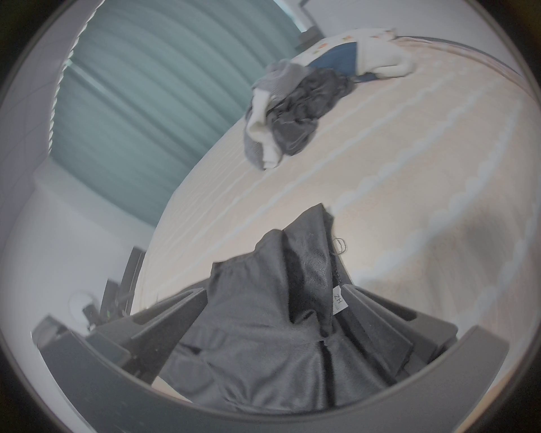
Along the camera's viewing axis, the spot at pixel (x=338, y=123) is 22.3 centimetres out.
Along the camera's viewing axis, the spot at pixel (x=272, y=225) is 20.6 centimetres out.
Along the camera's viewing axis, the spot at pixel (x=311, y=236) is 14.7 centimetres out.
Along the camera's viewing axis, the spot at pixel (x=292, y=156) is 26.1 centimetres out.
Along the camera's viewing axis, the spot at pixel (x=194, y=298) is 7.4 centimetres out.
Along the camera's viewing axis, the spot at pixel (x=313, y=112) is 26.4 centimetres out.
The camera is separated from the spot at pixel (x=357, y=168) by 15.8 centimetres.
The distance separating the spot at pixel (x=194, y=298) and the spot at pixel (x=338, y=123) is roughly 31.4 centimetres.
